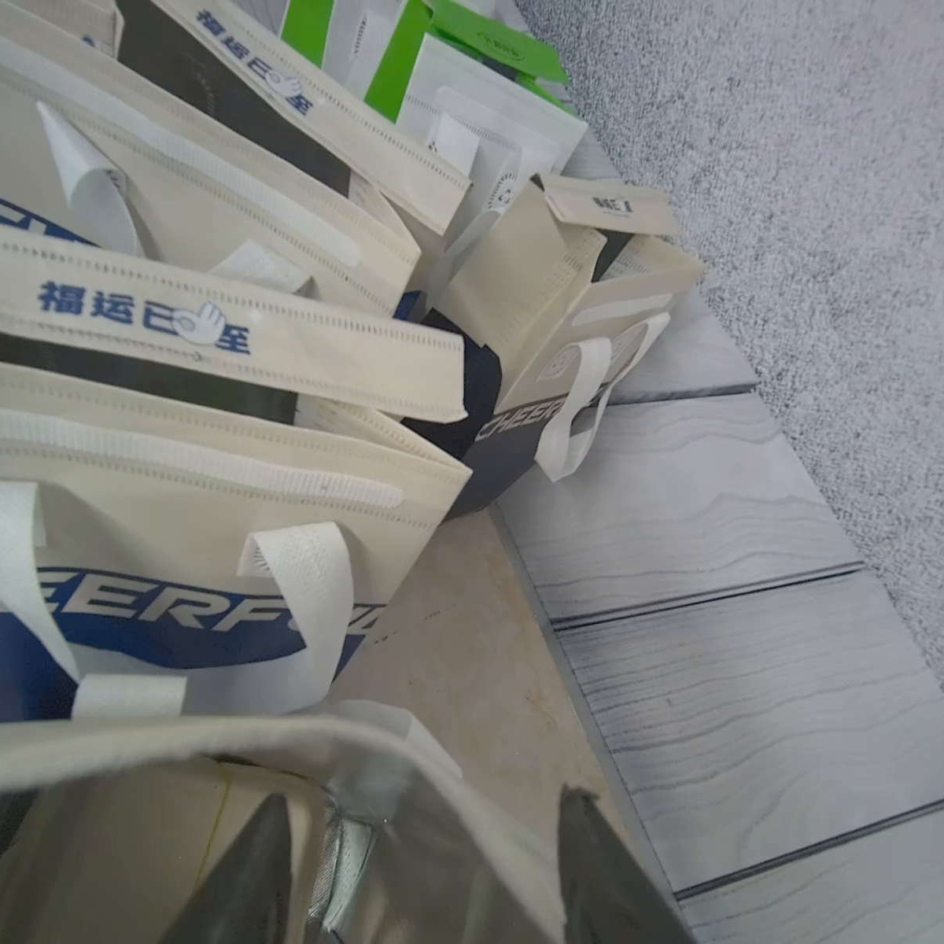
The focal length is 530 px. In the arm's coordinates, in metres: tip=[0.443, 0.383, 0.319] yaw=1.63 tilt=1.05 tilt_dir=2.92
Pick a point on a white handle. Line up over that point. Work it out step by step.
White handle: at (562, 450)
Going straight down, the gripper lands at: (372, 809)
Error right in the image ≈ 0.145 m
Error up in the image ≈ 0.190 m
Image right, in the arm's axes = (cos(yaw), sin(yaw)) = (cos(1.63), sin(1.63)) = (-0.059, 0.998)
Image up, in the arm's axes = (-sin(yaw), cos(yaw)) = (-0.998, -0.059)
Move = error right * image right + error up * image up = 0.145 * (-0.059, 0.998) + 0.190 * (-0.998, -0.059) = (-0.198, 0.133) m
New position = tip + move = (0.443, 0.383) + (-0.198, 0.133) = (0.245, 0.516) m
Distance to move = sqrt((-0.198)^2 + 0.133^2) = 0.239 m
Lined up to begin with (within 0.02 m)? 0.239 >= 0.02, so no
